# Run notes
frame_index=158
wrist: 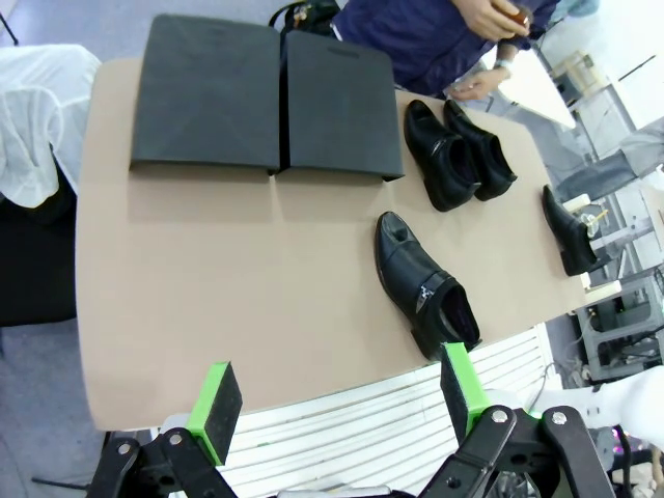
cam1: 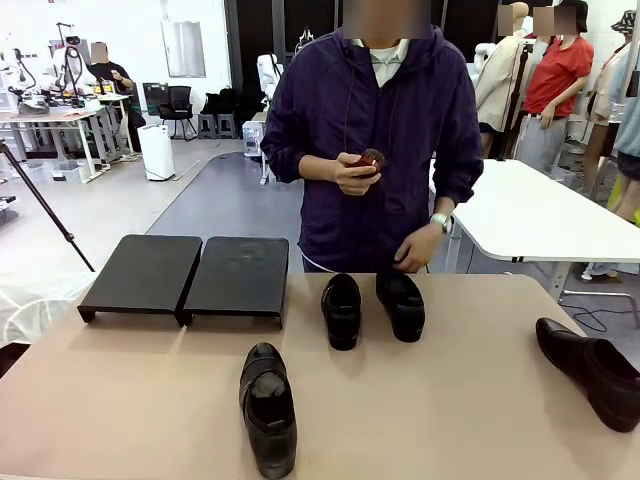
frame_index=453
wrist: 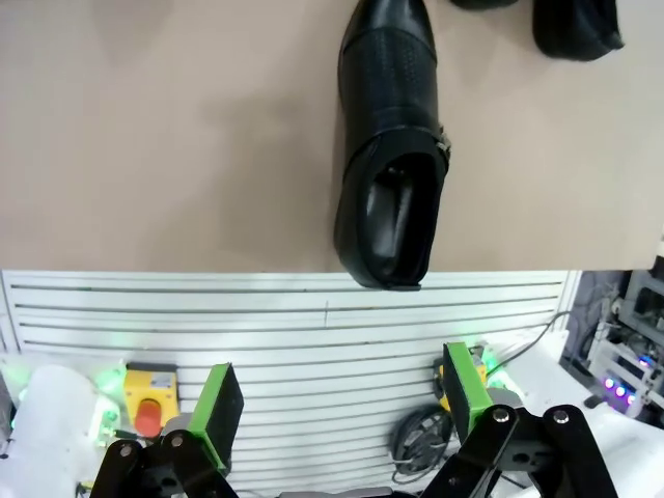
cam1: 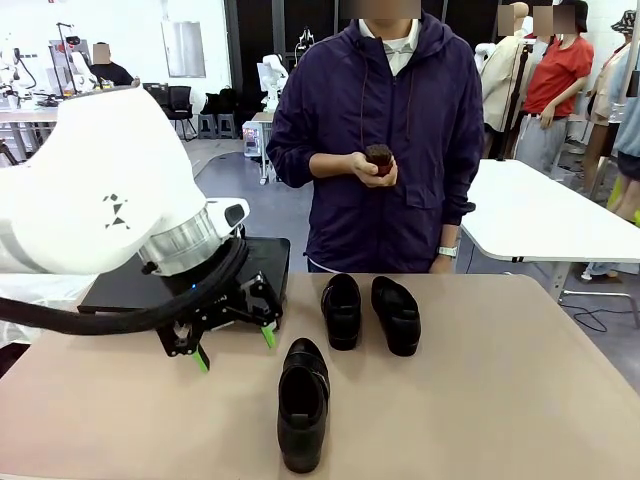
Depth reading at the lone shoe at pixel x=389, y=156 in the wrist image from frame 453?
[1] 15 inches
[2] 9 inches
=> [2]
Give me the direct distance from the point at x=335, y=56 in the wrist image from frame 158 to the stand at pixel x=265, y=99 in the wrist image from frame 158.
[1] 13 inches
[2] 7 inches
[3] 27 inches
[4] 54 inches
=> [2]
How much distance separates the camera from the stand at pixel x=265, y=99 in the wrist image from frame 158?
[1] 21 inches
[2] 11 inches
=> [1]
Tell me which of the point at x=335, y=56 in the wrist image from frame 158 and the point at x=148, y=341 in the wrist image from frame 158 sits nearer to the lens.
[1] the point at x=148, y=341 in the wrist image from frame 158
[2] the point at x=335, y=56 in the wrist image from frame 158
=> [1]
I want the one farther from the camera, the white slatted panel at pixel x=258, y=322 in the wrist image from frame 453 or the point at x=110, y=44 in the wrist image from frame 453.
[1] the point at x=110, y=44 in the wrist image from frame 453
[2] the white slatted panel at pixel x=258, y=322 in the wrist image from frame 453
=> [2]
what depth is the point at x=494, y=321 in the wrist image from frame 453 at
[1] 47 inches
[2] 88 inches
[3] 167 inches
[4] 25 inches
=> [4]
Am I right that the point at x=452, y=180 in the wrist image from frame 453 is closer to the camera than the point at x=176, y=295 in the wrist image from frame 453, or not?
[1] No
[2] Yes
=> [2]
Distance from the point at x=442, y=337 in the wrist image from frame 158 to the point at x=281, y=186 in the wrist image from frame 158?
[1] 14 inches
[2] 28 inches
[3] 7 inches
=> [1]
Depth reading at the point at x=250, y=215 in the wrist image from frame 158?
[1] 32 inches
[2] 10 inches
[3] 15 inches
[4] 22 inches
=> [4]
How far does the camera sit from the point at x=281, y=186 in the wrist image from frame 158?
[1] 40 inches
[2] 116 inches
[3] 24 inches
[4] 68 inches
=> [3]
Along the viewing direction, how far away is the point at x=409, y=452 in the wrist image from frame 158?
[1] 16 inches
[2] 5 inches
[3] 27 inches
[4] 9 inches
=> [3]
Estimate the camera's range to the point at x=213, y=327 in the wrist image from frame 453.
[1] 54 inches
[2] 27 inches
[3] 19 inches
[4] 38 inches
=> [3]
